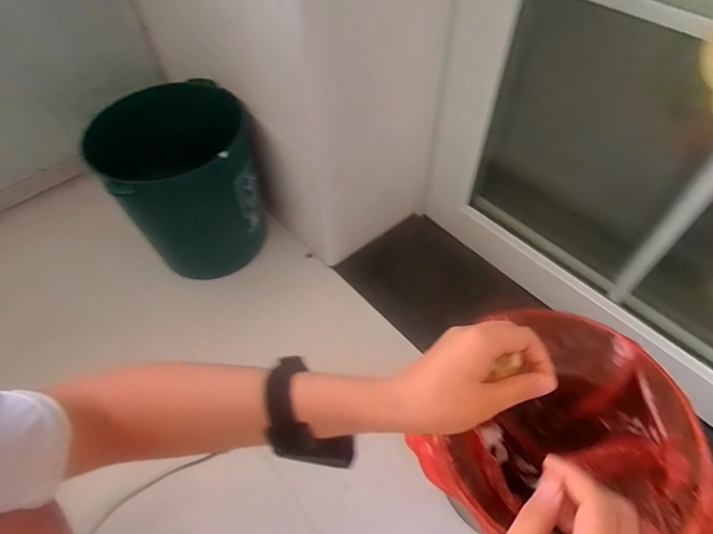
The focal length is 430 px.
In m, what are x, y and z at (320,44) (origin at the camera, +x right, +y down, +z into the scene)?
(-0.048, -0.301, 0.584)

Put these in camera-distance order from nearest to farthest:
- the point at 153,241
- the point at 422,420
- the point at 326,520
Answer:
1. the point at 422,420
2. the point at 326,520
3. the point at 153,241

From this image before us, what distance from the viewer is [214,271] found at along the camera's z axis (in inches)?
32.43

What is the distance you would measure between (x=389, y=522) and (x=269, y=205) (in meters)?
0.544

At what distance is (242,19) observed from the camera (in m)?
0.842

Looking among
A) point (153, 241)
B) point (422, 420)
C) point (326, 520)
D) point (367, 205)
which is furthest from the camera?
point (367, 205)

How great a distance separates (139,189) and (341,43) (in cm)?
35.1

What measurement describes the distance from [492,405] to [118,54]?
934mm

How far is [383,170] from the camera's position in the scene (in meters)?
0.777

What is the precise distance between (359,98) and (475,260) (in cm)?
44.2

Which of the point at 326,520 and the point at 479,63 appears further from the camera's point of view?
the point at 479,63

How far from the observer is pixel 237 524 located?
0.598 meters

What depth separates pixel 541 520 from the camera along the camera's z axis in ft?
0.879

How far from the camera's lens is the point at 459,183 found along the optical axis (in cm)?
84.4

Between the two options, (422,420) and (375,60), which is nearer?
(422,420)

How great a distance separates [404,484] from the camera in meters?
0.603

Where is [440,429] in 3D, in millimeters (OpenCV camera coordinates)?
(61, 118, 314)

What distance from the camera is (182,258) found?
78.0 cm

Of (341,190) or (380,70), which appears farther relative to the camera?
(341,190)

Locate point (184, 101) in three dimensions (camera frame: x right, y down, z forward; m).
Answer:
(-0.298, -0.288, 0.748)

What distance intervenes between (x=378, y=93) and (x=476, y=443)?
529 mm

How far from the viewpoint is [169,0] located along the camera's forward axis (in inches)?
29.63

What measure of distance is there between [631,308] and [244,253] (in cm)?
66.3
